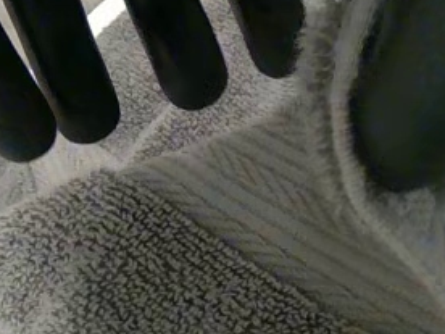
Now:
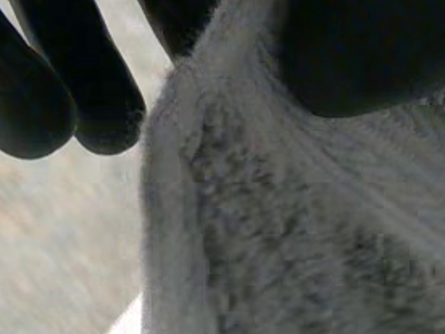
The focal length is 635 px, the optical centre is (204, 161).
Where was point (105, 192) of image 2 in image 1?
out of view
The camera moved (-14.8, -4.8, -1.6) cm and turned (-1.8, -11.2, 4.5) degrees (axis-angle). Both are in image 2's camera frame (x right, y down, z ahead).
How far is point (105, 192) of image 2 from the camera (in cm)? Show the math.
Match in image 1: out of view, so can't triangulate
Estimated depth ≈ 61.7 cm
